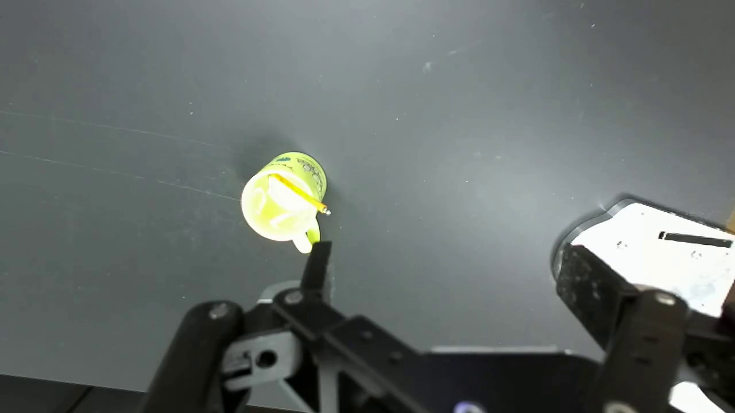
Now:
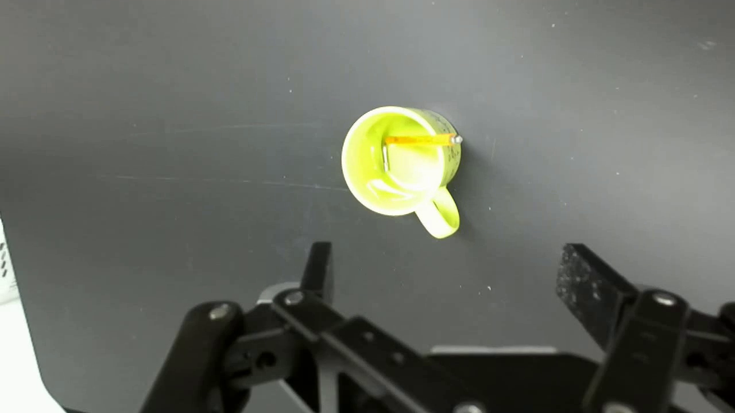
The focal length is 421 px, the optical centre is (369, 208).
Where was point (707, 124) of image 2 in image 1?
[471, 197]
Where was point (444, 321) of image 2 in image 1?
hidden
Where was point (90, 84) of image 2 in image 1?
out of view
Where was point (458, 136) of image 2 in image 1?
[326, 178]
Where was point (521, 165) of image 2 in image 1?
[365, 202]
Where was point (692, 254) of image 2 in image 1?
[453, 268]
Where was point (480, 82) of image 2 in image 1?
[346, 143]
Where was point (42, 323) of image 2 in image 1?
out of view
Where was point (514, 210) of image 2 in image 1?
[357, 230]
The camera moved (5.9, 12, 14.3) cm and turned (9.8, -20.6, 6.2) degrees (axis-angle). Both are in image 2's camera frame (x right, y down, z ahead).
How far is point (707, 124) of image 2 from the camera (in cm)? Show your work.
Match in image 1: (471, 197)
Lens distortion: small
Without the rotation = (471, 197) rotated by (-9.8, 20.6, -6.2) degrees = (659, 252)
Parallax in y = 252 − 124 = 128 px
Pixels from centre = 252 − 208 = 44 px
Depth = (focal length × move down − pixels from centre × move ahead) ÷ parallax = (421 × 12 − 44 × 14.3) ÷ 128 = (5052 − 629.2) ÷ 128 = 4422.8 ÷ 128 = 34.6 cm
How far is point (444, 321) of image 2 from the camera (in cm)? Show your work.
Match in image 1: hidden, so can't triangulate
Estimated depth ≈ 46.5 cm
